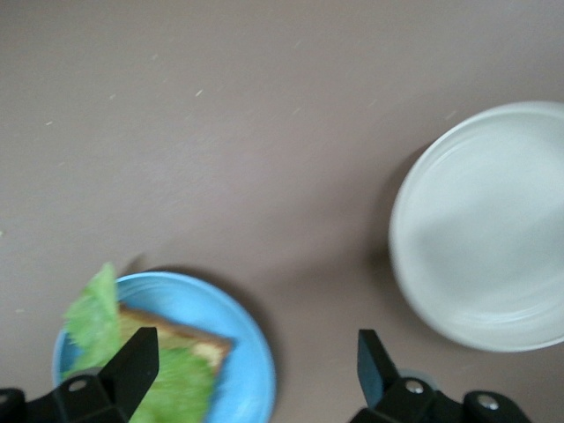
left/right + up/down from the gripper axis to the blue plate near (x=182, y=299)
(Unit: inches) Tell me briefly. It's 3.1 inches left and 1.3 inches down.
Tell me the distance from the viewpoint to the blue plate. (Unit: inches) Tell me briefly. The blue plate sits about 12.0 inches away.
